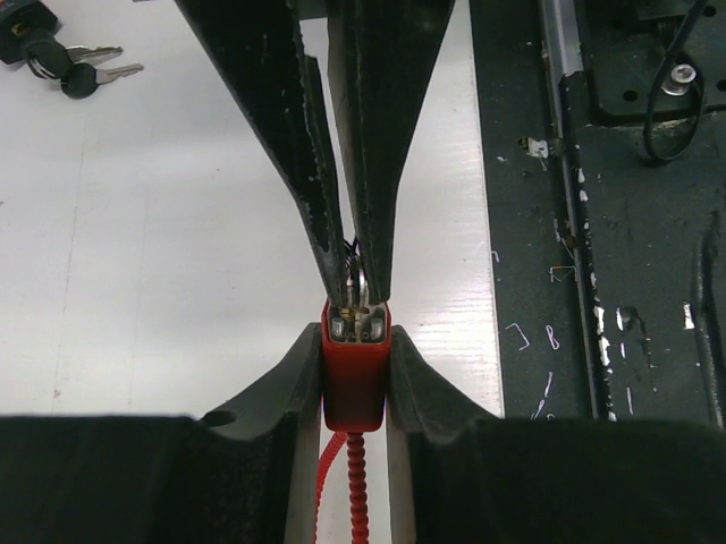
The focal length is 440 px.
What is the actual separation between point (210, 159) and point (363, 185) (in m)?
0.191

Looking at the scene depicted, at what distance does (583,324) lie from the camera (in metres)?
0.216

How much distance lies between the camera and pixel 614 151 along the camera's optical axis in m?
0.213

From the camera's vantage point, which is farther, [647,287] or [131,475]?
[647,287]

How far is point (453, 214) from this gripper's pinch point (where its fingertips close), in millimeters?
101

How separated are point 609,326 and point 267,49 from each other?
18.9cm

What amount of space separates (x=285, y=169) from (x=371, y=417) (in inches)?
2.84

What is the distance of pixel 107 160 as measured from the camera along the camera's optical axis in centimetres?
26.5

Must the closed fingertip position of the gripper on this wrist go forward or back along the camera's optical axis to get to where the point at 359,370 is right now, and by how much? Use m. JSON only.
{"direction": "back", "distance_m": 0.033}

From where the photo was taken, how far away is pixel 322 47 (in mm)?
257

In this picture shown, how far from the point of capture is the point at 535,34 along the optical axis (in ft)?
0.830

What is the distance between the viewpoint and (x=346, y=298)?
0.395 ft

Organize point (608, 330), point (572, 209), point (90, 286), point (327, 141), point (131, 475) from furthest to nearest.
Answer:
point (90, 286)
point (572, 209)
point (608, 330)
point (327, 141)
point (131, 475)

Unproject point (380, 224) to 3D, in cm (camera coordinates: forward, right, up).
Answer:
(10.0, 0.3, 1.2)

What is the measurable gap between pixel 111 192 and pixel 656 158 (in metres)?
0.294

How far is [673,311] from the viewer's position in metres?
0.195

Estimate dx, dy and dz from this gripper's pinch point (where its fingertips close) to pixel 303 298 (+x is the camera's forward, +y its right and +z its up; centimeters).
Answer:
(7.8, -2.8, 0.8)

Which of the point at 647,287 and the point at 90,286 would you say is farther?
the point at 90,286

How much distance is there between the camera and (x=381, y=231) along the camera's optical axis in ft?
0.334

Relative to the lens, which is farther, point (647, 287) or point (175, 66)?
point (175, 66)

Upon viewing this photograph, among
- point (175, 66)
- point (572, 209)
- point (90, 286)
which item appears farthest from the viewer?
point (175, 66)

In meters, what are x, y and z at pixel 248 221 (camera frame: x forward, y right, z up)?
(0.241, -0.064, 0.031)

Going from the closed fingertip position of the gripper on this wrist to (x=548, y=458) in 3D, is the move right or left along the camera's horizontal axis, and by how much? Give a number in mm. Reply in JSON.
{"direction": "right", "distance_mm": 17}

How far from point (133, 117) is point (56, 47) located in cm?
6.3

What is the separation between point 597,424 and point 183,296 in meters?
0.236

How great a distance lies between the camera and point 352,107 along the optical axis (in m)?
0.079

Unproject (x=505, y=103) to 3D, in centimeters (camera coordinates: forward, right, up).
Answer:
(24.8, 7.9, 9.9)
